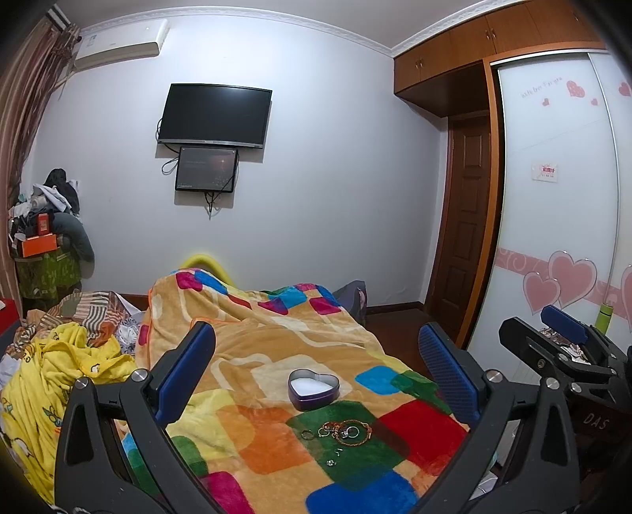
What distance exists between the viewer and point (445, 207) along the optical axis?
209.4 centimetres

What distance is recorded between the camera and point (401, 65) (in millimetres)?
1613

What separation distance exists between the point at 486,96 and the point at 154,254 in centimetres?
277.7

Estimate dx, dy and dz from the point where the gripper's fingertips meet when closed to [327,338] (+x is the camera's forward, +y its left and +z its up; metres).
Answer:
(0.521, -0.031, -0.199)

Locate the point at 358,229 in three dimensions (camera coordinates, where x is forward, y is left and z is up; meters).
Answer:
(1.938, -0.335, 0.209)

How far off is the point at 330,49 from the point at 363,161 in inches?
41.36

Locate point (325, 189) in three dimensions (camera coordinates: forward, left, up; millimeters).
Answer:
(1760, -67, 488)

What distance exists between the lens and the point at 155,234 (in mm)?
1392

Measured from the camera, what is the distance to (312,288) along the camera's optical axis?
3.547 feet

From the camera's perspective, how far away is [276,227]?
5.571 ft

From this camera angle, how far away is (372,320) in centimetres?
208.2

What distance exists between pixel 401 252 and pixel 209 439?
2160mm

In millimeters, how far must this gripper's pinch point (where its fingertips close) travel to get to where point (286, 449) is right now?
278

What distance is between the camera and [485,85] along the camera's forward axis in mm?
1108

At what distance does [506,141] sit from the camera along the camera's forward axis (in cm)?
92.6

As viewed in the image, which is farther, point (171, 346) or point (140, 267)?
point (140, 267)

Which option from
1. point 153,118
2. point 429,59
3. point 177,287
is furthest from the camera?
point 429,59

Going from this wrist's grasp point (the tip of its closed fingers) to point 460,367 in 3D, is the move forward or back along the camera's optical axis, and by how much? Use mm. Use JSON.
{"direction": "back", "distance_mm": 55}

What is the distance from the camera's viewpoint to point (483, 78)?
104.1 centimetres

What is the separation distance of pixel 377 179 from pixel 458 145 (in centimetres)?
96.3

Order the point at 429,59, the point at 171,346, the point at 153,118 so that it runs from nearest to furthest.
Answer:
the point at 171,346 → the point at 153,118 → the point at 429,59

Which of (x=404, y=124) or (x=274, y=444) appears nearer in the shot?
(x=274, y=444)

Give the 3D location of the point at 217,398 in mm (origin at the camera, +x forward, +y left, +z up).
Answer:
(337, 169, -244)

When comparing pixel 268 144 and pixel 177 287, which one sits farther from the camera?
pixel 268 144

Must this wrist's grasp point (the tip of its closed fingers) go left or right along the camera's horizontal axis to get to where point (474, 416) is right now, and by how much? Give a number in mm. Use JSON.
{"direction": "right", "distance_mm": 55}

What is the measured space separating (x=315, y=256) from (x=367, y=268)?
498 mm

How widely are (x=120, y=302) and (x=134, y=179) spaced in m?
0.90
